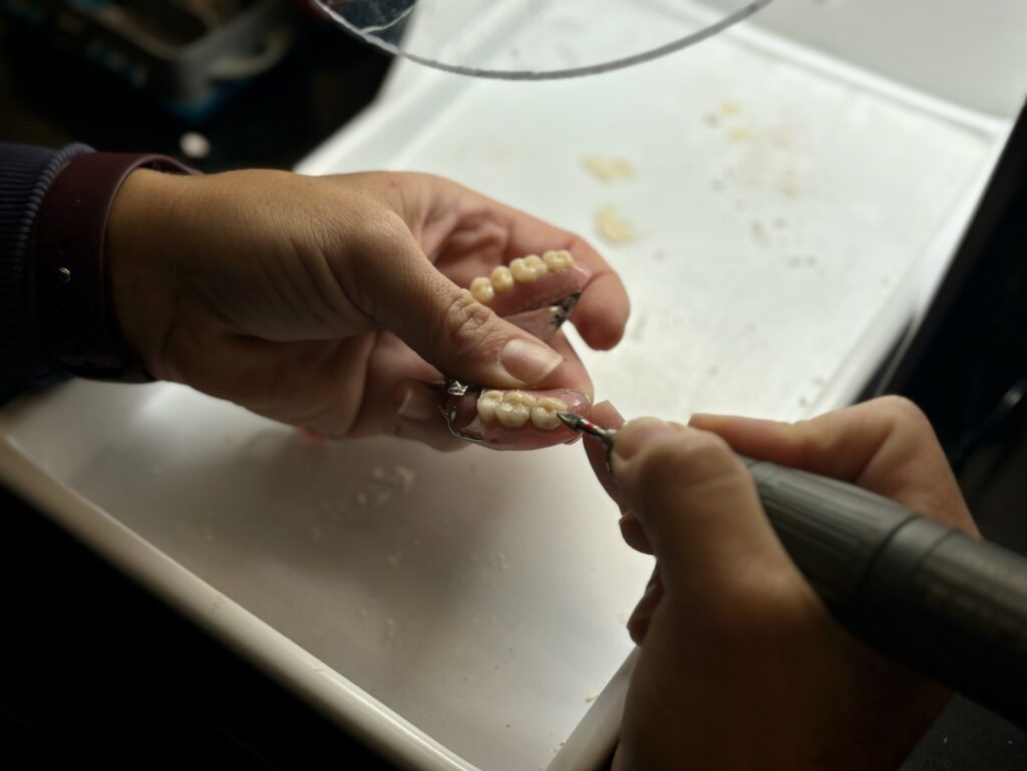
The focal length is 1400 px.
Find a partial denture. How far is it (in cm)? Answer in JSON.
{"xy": [520, 273], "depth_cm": 39.0}
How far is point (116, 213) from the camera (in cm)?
36.8
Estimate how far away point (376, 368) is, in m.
0.410
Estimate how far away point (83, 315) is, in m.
0.369
